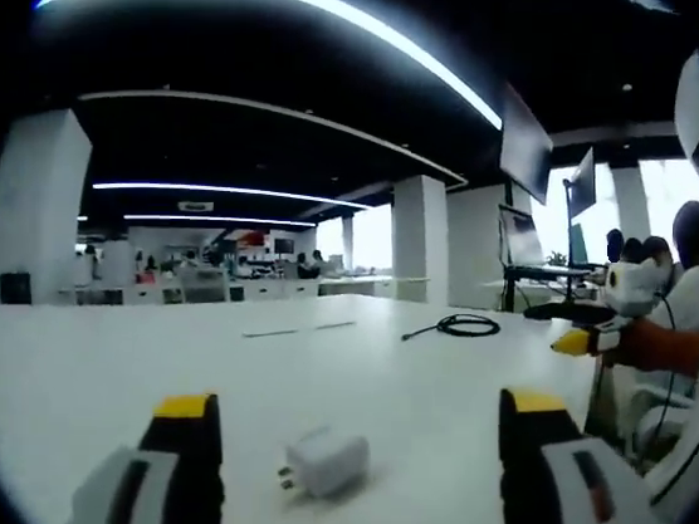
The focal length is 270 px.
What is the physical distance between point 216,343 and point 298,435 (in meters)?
0.349

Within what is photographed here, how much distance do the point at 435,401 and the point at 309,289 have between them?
8.913ft

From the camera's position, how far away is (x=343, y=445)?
13.6 centimetres

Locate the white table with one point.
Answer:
(101, 349)

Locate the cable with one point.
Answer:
[458,326]

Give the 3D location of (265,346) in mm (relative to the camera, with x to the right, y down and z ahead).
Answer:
(-162, 161, 476)

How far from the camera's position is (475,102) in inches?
83.25

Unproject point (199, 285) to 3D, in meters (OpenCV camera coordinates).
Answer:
(-1.251, 0.187, 1.948)

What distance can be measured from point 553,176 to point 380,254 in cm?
413.7

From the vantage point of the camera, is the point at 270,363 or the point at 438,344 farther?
the point at 438,344

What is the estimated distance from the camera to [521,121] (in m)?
0.740

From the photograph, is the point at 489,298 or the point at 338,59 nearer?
the point at 338,59

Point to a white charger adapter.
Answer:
(322,463)

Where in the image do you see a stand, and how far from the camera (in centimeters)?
(532,272), 75.0 centimeters

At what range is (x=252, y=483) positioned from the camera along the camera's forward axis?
0.417 feet

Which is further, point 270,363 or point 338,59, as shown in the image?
point 338,59

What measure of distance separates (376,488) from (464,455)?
77 millimetres

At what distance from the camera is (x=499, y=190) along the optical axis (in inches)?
182.31

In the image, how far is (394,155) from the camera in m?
4.072

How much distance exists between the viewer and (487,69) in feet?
6.025

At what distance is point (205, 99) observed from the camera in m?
2.218
